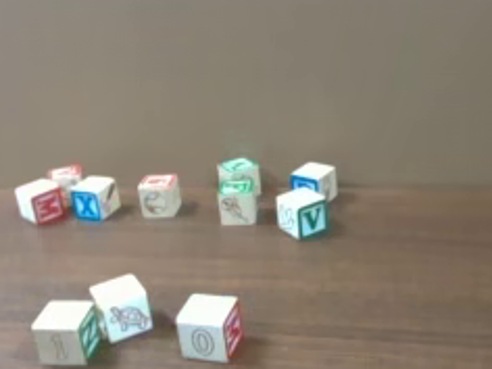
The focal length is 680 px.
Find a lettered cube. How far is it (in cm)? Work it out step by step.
Pixel: (117, 294)
Edges: (114, 280), (132, 336)
Span in the image = √((132 - 114)² + (336 - 280)²) = 59 px
True span ≈ 3.8 cm
Depth = focal length · true span / span in the image = 680 · 3.8 / 59 = 43.8 cm
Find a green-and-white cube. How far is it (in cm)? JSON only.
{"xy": [303, 207], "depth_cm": 54.0}
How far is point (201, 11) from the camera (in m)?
0.59
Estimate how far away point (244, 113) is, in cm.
62.7
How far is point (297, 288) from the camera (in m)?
0.48
